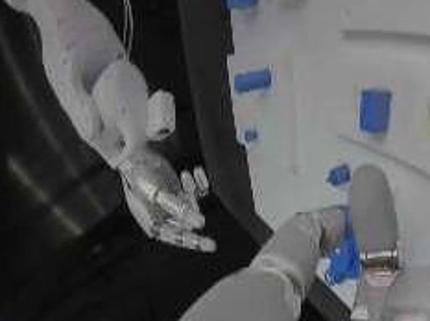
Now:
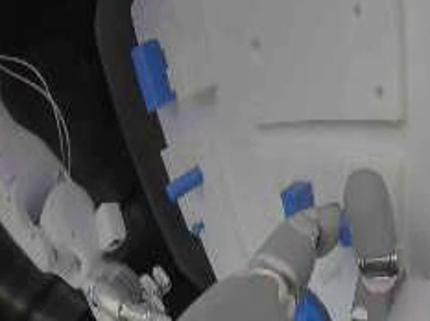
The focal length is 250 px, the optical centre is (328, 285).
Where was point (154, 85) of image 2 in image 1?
out of view
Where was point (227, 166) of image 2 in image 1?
[300, 72]
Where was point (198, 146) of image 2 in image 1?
[272, 48]
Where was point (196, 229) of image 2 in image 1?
[247, 139]
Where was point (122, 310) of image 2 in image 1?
[157, 197]
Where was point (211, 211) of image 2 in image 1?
[270, 116]
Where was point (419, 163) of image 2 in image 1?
out of view
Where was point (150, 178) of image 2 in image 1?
[204, 85]
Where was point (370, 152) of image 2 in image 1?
out of view
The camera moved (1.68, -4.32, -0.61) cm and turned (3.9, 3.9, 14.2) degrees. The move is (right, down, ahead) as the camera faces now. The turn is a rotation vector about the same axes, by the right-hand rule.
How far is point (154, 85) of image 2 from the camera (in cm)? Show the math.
Match in image 1: out of view, so can't triangulate
Depth by eye ≈ 17.6 cm
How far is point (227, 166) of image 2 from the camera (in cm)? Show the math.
Match in image 1: (300, 72)
Lens distortion: too large to triangulate
Depth by eye ≈ 20.8 cm
